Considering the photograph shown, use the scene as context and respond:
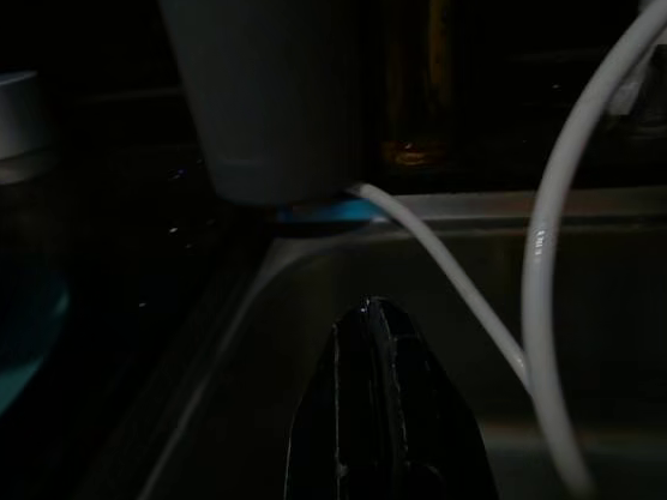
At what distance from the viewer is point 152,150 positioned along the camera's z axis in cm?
43.0

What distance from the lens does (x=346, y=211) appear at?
0.306 meters

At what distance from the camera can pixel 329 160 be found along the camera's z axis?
291 mm

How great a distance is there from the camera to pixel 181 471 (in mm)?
190

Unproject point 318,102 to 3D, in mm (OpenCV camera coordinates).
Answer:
(-9, -83, 270)

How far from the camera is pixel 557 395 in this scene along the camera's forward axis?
5.98 inches

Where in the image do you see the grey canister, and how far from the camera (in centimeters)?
[272, 76], 25.8 centimeters

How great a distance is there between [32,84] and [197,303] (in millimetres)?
302

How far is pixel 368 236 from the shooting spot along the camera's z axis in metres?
0.293

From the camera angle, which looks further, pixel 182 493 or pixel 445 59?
pixel 445 59

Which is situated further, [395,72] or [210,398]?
[395,72]

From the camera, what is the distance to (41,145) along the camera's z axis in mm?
407

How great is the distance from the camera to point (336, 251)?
29.4cm

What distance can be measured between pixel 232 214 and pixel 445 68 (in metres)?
0.161

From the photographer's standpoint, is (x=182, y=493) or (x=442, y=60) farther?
(x=442, y=60)

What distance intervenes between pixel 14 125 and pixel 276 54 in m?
0.267

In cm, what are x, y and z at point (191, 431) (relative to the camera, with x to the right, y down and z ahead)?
(-6.0, 7.6, 20.1)

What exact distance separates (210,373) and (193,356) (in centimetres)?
1.2
